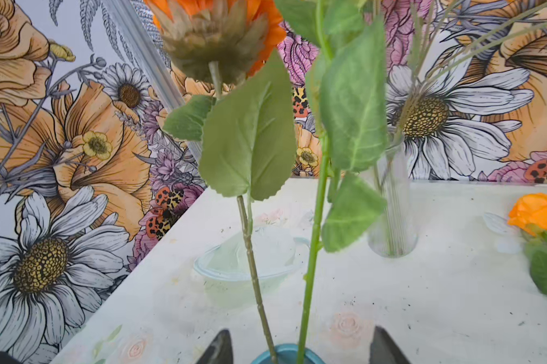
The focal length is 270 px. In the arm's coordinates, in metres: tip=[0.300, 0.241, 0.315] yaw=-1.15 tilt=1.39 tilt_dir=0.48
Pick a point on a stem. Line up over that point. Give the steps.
Stem: at (326, 157)
Spot straight below the gripper: below the image
Gap right in the image ≈ 0.019 m
Gap up in the image ≈ 0.066 m
Image right, in the arm's axes = (cos(yaw), sin(yaw)) = (cos(-1.15), sin(-1.15)) = (0.408, -0.913)
Image up, in the arm's axes = (-sin(yaw), cos(yaw)) = (0.913, 0.408)
Move = gap right × image right + gap up × image up = 0.019 × (0.408, -0.913) + 0.066 × (0.913, 0.408) = (0.068, 0.010) m
New position = tip + move = (0.300, 0.241) + (0.068, 0.010) = (0.368, 0.251) m
Length of the move = √(0.068² + 0.010²) = 0.069 m
Lined up before the move (within 0.02 m)? 0.069 ≥ 0.02, so no
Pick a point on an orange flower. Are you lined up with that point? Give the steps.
Orange flower: at (218, 20)
Spot straight below the gripper: below the image
Gap right in the image ≈ -0.027 m
Gap up in the image ≈ 0.138 m
Image right, in the arm's axes = (cos(yaw), sin(yaw)) = (cos(-1.15), sin(-1.15)) = (0.408, -0.913)
Image up, in the arm's axes = (-sin(yaw), cos(yaw)) = (0.913, 0.408)
Move = gap right × image right + gap up × image up = -0.027 × (0.408, -0.913) + 0.138 × (0.913, 0.408) = (0.115, 0.081) m
New position = tip + move = (0.300, 0.241) + (0.115, 0.081) = (0.415, 0.322) m
Length of the move = √(0.115² + 0.081²) = 0.141 m
Lined up (within 0.02 m)? 0.141 ≥ 0.02, so no
